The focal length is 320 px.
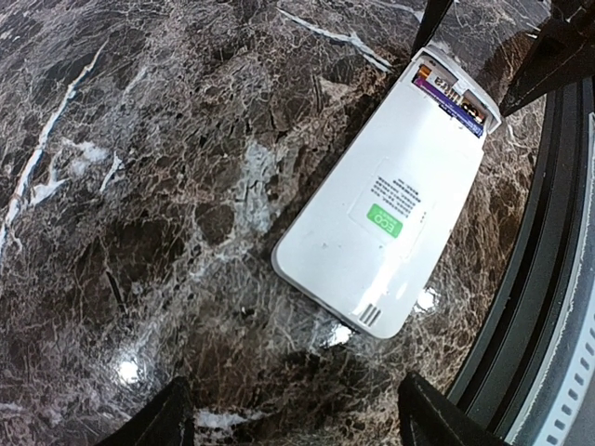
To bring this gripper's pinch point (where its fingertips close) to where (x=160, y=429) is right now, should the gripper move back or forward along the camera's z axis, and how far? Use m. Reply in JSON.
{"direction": "back", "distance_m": 0.022}

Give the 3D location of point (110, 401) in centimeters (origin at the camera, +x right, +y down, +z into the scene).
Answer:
(-7.2, 7.1, 10.1)

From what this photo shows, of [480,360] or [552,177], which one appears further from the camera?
[552,177]

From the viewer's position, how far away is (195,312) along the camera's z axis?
4.50 inches

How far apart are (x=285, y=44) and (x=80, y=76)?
4.26 inches

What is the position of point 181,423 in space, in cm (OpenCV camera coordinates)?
(-3.5, 6.5, 8.7)

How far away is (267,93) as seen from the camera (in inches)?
5.44

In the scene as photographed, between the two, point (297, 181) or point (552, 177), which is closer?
point (297, 181)

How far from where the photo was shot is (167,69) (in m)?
0.134

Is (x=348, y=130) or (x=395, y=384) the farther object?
(x=348, y=130)

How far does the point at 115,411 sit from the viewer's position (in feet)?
0.328

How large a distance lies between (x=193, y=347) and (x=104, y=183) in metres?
0.077

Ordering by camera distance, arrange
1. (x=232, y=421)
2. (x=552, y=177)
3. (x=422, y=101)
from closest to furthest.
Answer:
(x=232, y=421), (x=422, y=101), (x=552, y=177)

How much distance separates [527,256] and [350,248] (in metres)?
0.116

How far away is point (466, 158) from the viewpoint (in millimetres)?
127

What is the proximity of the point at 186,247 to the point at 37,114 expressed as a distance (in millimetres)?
108

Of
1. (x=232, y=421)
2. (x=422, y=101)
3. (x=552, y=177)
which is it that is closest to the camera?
(x=232, y=421)

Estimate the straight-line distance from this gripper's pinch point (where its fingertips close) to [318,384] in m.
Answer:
0.026

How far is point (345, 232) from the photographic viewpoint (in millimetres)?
111

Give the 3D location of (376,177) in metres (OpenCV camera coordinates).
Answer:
(0.033, -0.018, 0.117)

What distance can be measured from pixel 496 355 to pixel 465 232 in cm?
6.6

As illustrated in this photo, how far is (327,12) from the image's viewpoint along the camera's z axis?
0.157 metres

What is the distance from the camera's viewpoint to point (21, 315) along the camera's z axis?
0.101 m

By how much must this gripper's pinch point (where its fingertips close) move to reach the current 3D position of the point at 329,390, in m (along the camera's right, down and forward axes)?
(0.013, 0.012, 0.022)

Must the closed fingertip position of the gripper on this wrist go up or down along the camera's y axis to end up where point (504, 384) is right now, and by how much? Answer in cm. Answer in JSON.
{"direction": "down", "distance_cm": 2.9}

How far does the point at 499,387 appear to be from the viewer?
0.124 metres

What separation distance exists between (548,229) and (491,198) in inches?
2.06
